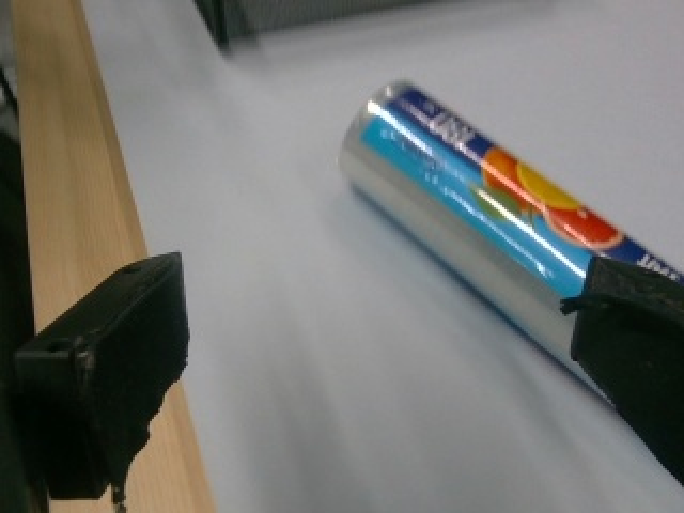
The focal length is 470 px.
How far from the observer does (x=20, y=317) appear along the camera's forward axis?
0.23m

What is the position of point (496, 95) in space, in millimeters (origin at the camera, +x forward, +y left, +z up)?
(326, -108, 113)

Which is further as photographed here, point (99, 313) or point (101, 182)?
point (101, 182)

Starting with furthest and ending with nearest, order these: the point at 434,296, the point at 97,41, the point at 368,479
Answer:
the point at 97,41
the point at 434,296
the point at 368,479

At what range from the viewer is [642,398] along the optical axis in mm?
75

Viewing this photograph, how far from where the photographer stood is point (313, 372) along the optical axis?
0.21 metres

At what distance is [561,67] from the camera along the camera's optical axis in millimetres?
351

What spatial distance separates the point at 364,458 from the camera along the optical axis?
0.626 ft

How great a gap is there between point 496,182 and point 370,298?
0.08 meters

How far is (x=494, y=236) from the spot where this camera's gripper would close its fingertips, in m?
0.10

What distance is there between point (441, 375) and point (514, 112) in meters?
0.20

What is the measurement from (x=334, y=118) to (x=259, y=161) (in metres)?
0.06

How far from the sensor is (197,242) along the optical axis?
239 mm

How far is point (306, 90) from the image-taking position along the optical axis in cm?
30.9

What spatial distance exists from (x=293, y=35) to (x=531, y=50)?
182mm

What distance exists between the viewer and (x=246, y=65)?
1.043 ft

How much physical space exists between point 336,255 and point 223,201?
0.07 m

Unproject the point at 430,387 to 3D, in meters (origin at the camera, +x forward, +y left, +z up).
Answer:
(0.209, -0.040, -0.059)

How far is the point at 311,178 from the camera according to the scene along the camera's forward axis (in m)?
0.27

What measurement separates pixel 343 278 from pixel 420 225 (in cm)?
4.7

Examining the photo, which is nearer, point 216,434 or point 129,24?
point 216,434

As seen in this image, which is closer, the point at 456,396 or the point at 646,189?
the point at 456,396

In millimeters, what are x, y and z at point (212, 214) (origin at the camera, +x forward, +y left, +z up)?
(249, 70, 22)

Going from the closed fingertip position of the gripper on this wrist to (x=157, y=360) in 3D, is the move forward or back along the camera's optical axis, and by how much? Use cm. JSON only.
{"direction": "back", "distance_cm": 3.7}

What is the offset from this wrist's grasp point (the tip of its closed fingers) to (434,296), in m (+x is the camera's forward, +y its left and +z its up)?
(0.123, -0.040, -0.013)

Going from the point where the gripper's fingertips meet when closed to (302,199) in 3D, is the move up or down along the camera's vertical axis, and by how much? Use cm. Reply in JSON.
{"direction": "up", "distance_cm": 3.8}

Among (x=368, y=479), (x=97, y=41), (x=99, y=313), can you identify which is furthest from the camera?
(x=97, y=41)
